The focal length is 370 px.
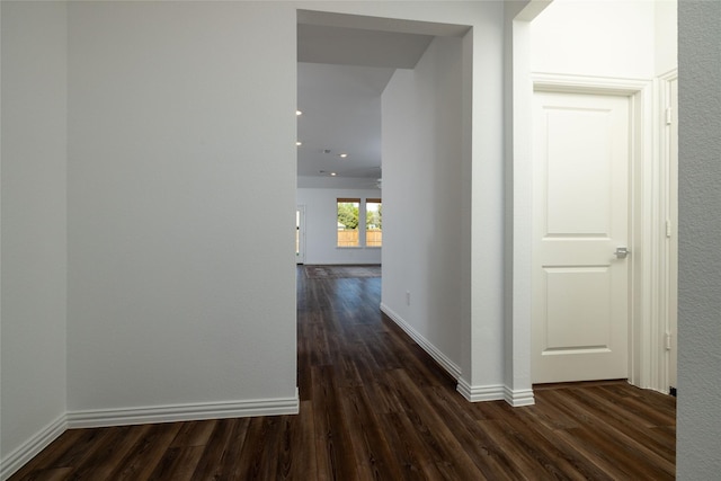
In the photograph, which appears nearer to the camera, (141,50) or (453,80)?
(141,50)

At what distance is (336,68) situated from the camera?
371 centimetres

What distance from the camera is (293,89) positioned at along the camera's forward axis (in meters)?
2.07

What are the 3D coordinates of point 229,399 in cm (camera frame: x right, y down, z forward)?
(-72, 88, 204)

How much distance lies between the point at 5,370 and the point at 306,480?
4.33 ft

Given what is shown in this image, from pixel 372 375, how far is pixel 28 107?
2.42 meters

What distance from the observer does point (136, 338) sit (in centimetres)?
196

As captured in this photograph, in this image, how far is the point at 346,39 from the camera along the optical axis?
9.37 ft

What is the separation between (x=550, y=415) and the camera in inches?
81.5

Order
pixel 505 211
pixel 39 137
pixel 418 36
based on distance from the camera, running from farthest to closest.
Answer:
pixel 418 36 → pixel 505 211 → pixel 39 137

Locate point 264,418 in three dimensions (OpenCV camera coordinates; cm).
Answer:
(-53, 98, 203)

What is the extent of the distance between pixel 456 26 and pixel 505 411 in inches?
90.1

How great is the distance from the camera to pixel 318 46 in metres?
2.93

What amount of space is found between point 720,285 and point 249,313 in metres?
1.91

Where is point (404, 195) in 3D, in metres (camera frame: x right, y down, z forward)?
(0.47, -0.48, 3.93)

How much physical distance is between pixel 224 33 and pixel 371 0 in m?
0.85

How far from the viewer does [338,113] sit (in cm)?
512

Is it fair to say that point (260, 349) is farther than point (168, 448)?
Yes

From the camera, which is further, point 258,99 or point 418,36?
point 418,36

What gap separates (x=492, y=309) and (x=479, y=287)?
0.16 metres

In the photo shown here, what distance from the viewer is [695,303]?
98 centimetres

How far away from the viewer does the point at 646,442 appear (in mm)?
1802

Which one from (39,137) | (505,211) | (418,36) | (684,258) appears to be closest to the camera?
(684,258)
